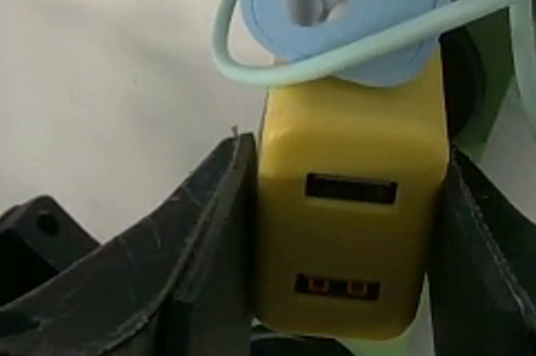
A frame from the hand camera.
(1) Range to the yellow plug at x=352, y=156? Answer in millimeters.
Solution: 121 mm.
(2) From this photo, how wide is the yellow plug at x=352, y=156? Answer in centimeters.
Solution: 2.6 cm.
